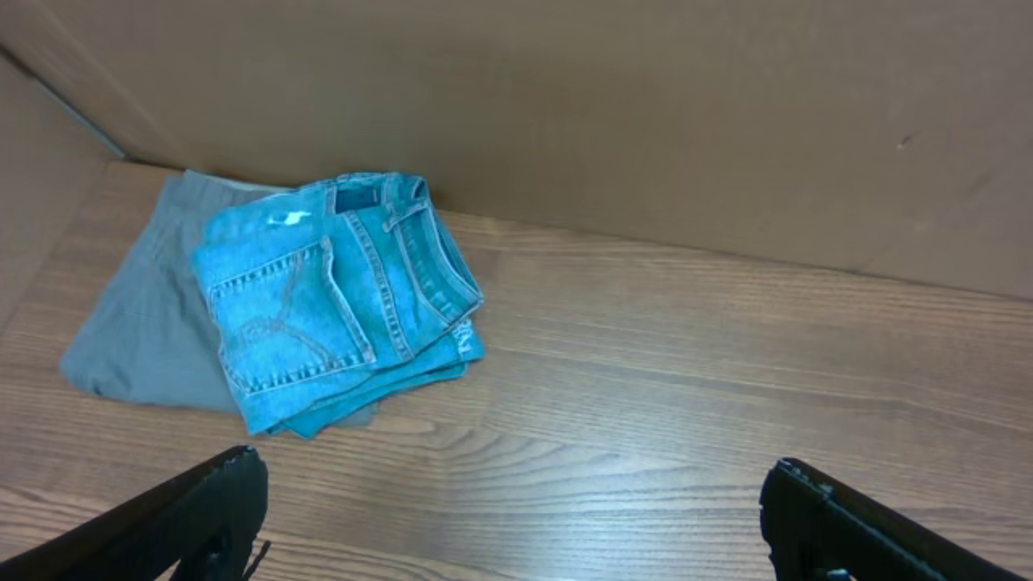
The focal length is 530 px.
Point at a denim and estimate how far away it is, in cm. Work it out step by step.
Location: (342, 292)
Opposite edges: (221, 339), (462, 259)
Size in pixels = √((462 - 221)² + (339 - 259)²) = 254 px
Physical size ≈ 23.5 cm
Distance = focal length × physical size / size in pixels = 530 × 23.5 / 254 = 49.0 cm
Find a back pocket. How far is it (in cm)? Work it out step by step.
Location: (281, 312)
Opposite edges: (220, 350), (346, 300)
Size in pixels = √((346 - 220)² + (350 - 300)²) = 136 px
Physical size ≈ 12.2 cm
Distance = focal length × physical size / size in pixels = 530 × 12.2 / 136 = 47.5 cm
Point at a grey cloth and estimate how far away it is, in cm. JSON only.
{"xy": [141, 360], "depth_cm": 50.7}
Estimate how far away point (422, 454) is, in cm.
52.2
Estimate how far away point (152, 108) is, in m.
0.544
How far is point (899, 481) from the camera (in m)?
0.534
